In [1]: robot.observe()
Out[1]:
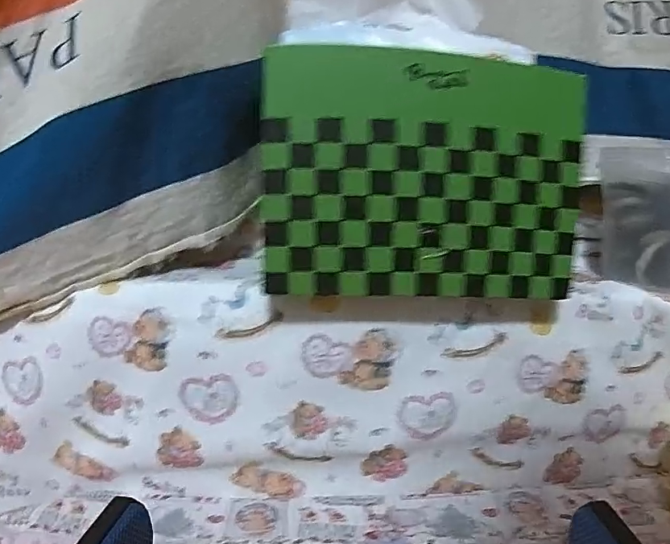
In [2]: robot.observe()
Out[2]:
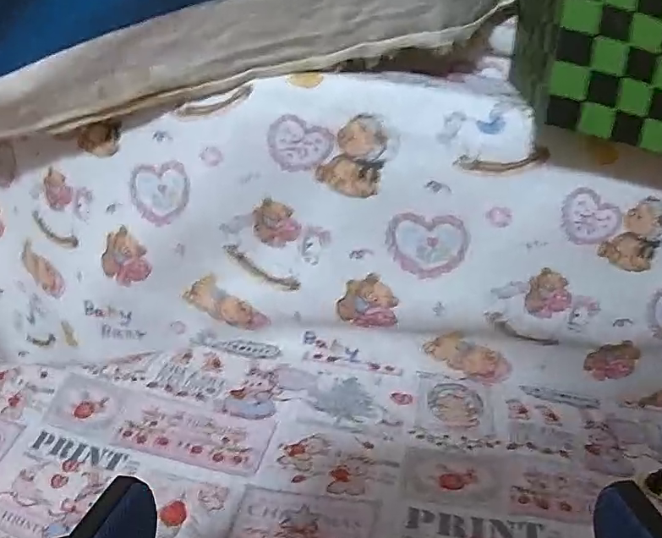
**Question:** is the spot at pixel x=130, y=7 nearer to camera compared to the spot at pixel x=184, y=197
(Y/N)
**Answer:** Y

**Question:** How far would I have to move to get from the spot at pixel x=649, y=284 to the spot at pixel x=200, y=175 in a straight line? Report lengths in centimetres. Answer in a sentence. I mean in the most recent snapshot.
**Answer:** Taking depth into account, the spot at pixel x=649, y=284 and the spot at pixel x=200, y=175 are 22.0 cm apart.

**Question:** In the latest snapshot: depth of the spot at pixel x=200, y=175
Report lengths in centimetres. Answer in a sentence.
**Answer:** From where the picture was taken, the spot at pixel x=200, y=175 is about 23.9 cm away.

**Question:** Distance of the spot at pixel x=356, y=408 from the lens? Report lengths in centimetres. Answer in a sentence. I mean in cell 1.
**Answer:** Measured from the camera, the spot at pixel x=356, y=408 is 28.7 cm away.

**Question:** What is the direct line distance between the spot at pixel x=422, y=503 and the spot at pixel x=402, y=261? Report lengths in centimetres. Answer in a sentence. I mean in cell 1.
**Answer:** The segment joining the spot at pixel x=422, y=503 and the spot at pixel x=402, y=261 has a length of 15.8 cm.

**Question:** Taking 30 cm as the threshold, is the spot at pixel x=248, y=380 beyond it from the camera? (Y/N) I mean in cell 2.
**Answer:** N

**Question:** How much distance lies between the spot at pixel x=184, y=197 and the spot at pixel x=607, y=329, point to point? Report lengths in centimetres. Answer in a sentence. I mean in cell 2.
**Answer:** Between the spot at pixel x=184, y=197 and the spot at pixel x=607, y=329, the distance is 21.7 cm.

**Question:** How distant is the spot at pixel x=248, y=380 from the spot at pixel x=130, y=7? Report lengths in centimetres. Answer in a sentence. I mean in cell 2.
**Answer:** As the crow flies, the spot at pixel x=130, y=7 to the spot at pixel x=248, y=380 is 18.6 cm.

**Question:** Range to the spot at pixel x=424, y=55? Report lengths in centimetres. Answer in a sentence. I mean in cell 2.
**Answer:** From where the picture was taken, the spot at pixel x=424, y=55 is about 25.0 cm away.

